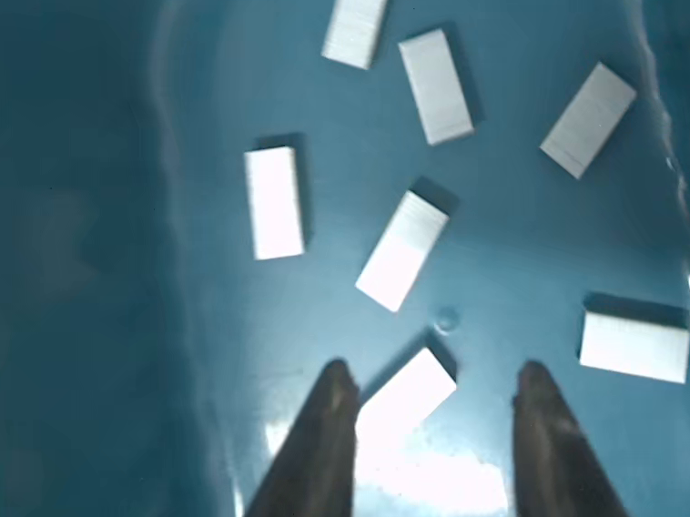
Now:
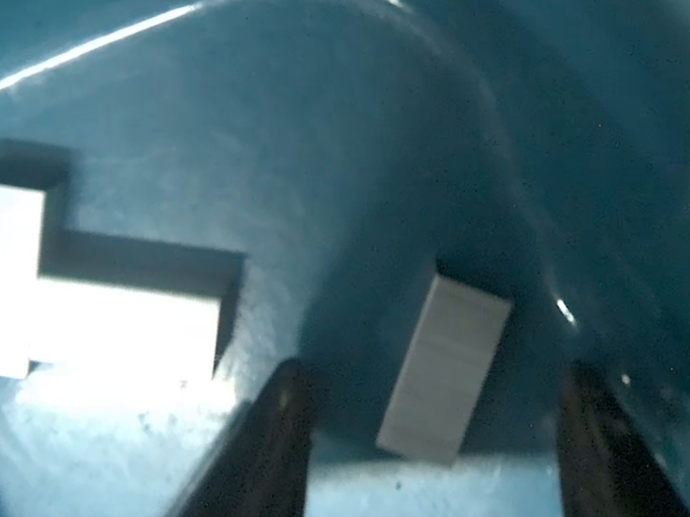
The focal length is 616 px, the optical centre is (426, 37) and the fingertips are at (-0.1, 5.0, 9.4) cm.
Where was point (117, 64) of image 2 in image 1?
out of view
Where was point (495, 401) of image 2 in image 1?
[613, 150]
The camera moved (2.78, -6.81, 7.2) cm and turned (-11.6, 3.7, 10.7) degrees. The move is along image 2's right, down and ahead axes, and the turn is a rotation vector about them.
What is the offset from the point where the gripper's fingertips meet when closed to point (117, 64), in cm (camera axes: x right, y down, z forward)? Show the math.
In image 1: out of view, so can't triangulate
Depth ≈ 9.0 cm
Right of the camera = (x - centre x) · depth / focal length = (117 - 426) · 9.0 / 616 = -4.5 cm
Down from the camera = (y - centre y) · depth / focal length = (64 - 37) · 9.0 / 616 = 0.4 cm
From the fingertips = (right, down, depth) - fingertips = (-4.5, 0.4, 9.0) - (-0.1, 5.0, 9.4) = (-4.4, -4.6, -0.4) cm
Would the fingertips close on that exact spot? no
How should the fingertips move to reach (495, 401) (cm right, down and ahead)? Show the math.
In image 1: (613, 150)
Lens distortion: small
Corrected for the turn = (613, 150) rotated by (11.6, -3.7, -10.7) degrees = (574, -8)
Shift in y = -8 - 401 = -409 px
Pixels from centre = -8 - 37 = -45 px
Depth = (focal length · move down - pixels from centre · move ahead) / shift = (616 · (-6.81) - (-45) · 7.2) / (-409) = (-4194.96 - (-324)) / (-409) = -3870.96 / (-409) = 9.5 cm
Right of the camera ≈ 1.1 cm
Down from the camera ≈ 5.2 cm
From the fingertips = (right, down, depth) - fingertips = (1.1, 5.2, 9.5) - (-0.1, 5.0, 9.4) = (1.2, 0.2, 0.1) cm
Would the fingertips close on that exact spot? yes
